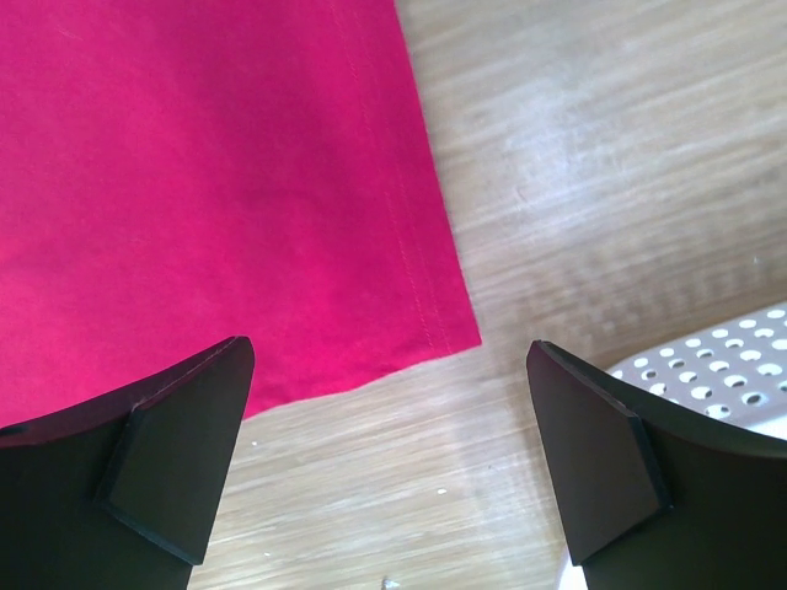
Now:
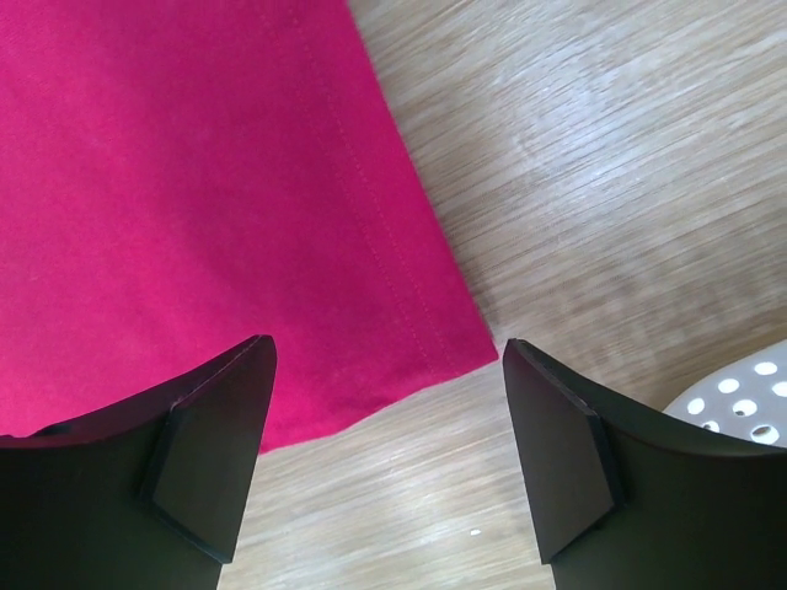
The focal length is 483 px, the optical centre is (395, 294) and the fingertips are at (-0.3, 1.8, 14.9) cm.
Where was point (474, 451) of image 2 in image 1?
[450, 420]
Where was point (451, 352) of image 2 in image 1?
[448, 335]
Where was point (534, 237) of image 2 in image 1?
[518, 258]
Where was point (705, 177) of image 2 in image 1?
[638, 231]
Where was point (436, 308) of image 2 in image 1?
[441, 301]
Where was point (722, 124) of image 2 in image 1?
[651, 197]
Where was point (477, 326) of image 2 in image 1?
[470, 318]
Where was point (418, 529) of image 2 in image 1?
[396, 484]
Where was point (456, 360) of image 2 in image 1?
[451, 342]
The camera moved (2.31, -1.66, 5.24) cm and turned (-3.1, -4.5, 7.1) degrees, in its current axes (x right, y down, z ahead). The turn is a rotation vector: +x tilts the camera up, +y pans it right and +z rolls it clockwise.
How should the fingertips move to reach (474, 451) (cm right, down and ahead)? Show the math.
In image 1: (450, 420)
Lens distortion: small
With the camera's turn undone = (450, 420) rotated by (3.1, 4.5, -7.1) degrees = (502, 384)
Shift in y = 384 − 451 = -67 px
Pixels from centre = 384 − 294 = 90 px
Depth = (focal length × move down − pixels from centre × move ahead) / shift = (483 × (-1.66) − 90 × 5.24) / (-67) = (-801.78 − 471.6) / (-67) = -1273.38 / (-67) = 19.0 cm
Right of the camera = (x − centre x) × depth / focal length = (474 − 395) × 19.0 / 483 = 3.1 cm
Down from the camera = (y − centre y) × depth / focal length = (451 − 294) × 19.0 / 483 = 6.2 cm
From the fingertips = (right, down, depth) − fingertips = (3.1, 6.2, 19.0) − (-0.3, 1.8, 14.9) = (3.4, 4.4, 4.1) cm
Between the fingers? no
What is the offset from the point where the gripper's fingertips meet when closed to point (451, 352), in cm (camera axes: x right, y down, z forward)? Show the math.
In image 1: (448, 335)
Lens distortion: small
With the camera's turn undone = (448, 335) rotated by (3.1, 4.5, -7.1) degrees = (490, 300)
Shift in y = 300 − 352 = -52 px
Pixels from centre = 300 − 294 = 6 px
Depth = (focal length × move down − pixels from centre × move ahead) / shift = (483 × (-1.66) − 6 × 5.24) / (-52) = (-801.78 − 31.44) / (-52) = -833.22 / (-52) = 16.0 cm
Right of the camera = (x − centre x) × depth / focal length = (451 − 395) × 16.0 / 483 = 1.9 cm
Down from the camera = (y − centre y) × depth / focal length = (352 − 294) × 16.0 / 483 = 1.9 cm
From the fingertips = (right, down, depth) − fingertips = (1.9, 1.9, 16.0) − (-0.3, 1.8, 14.9) = (2.2, 0.1, 1.1) cm
Between the fingers? maybe
